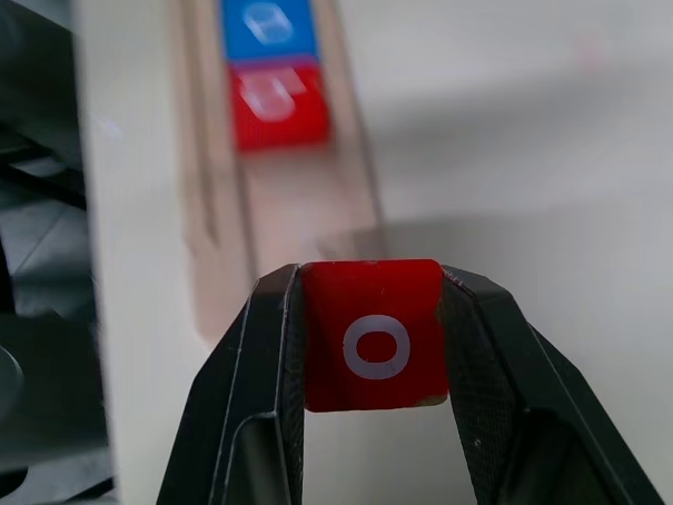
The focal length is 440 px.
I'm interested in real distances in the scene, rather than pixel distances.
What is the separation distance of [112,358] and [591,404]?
13.8 centimetres

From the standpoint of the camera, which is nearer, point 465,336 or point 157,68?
point 465,336

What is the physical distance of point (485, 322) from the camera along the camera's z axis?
0.231 feet

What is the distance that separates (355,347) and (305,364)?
0.038ft

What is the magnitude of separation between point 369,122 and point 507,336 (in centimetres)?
11.5

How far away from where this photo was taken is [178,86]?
16.5cm

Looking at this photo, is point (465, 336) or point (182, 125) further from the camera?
point (182, 125)

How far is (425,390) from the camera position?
0.097 meters

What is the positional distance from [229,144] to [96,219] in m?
0.054

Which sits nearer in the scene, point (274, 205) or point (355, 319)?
point (355, 319)

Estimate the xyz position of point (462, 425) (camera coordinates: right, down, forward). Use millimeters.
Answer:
(24, 33, 83)

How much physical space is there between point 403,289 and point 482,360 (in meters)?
0.029

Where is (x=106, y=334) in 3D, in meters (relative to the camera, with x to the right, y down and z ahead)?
(-0.077, 0.027, 0.145)

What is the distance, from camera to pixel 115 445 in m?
0.141

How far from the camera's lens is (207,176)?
0.524 ft

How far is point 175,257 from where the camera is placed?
155mm

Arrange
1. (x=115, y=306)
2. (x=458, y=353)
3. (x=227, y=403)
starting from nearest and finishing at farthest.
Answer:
(x=227, y=403), (x=458, y=353), (x=115, y=306)

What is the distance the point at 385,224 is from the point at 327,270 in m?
0.067

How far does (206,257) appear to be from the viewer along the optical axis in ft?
0.510

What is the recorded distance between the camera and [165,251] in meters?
0.155

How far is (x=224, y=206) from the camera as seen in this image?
0.520 ft

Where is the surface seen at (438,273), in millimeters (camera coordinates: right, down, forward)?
(22, 4, 97)

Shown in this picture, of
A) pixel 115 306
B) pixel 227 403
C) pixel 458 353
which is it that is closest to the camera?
pixel 227 403
